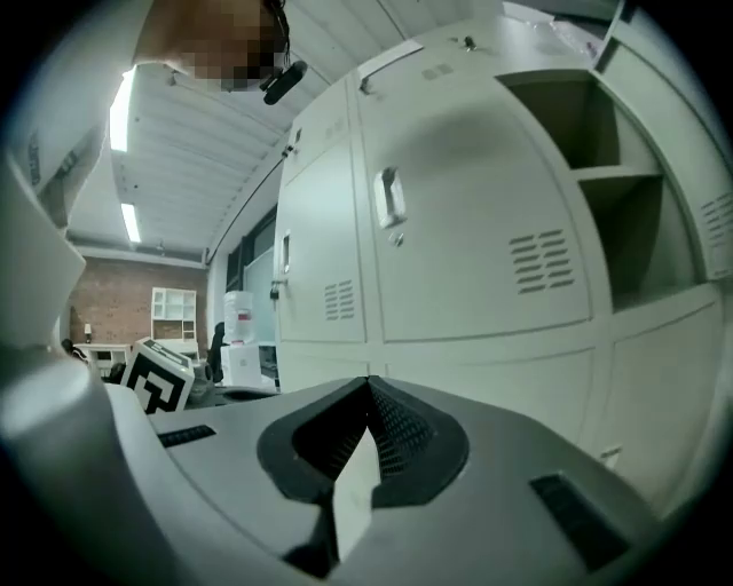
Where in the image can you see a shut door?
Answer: column 457, row 229
